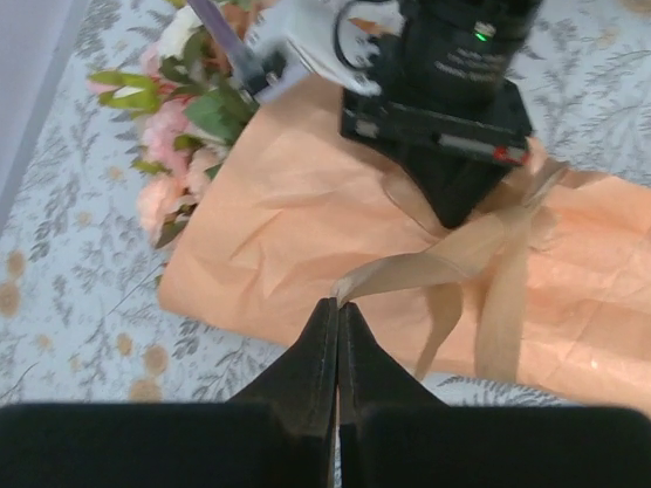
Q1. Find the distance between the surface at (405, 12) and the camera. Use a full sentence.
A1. The surface at (405, 12) sits 232 mm from the camera.

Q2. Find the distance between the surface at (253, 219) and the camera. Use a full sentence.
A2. The surface at (253, 219) sits 353 mm from the camera.

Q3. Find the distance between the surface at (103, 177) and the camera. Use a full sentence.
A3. The surface at (103, 177) sits 501 mm from the camera.

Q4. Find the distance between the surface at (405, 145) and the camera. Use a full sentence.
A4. The surface at (405, 145) sits 272 mm from the camera.

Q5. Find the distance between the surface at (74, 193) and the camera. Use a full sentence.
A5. The surface at (74, 193) sits 514 mm from the camera.

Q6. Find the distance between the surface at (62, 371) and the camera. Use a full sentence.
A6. The surface at (62, 371) sits 522 mm from the camera.

